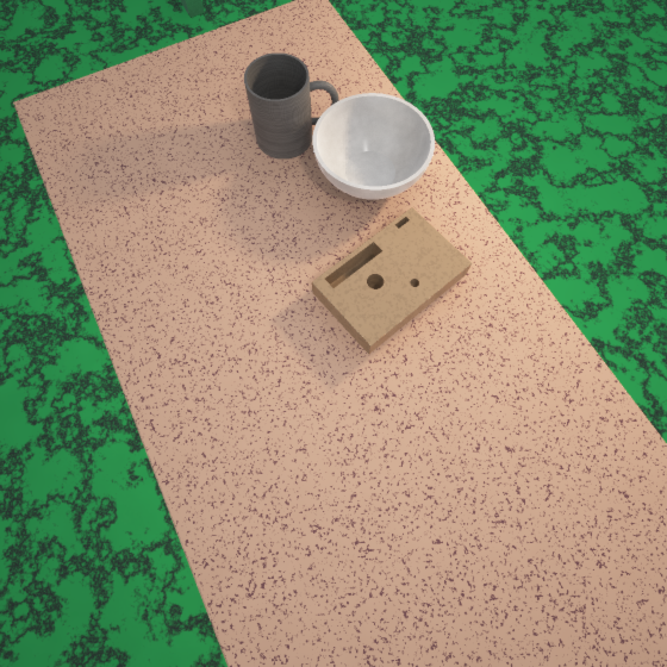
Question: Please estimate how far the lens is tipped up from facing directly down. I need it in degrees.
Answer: 21

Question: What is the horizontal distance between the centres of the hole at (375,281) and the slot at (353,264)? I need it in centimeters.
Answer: 3

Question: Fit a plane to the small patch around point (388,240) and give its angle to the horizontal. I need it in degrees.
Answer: 0

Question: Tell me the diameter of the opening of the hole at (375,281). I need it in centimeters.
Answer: 2

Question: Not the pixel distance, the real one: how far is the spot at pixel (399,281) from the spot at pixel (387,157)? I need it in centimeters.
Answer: 20

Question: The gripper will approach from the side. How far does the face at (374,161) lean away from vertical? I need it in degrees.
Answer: 90

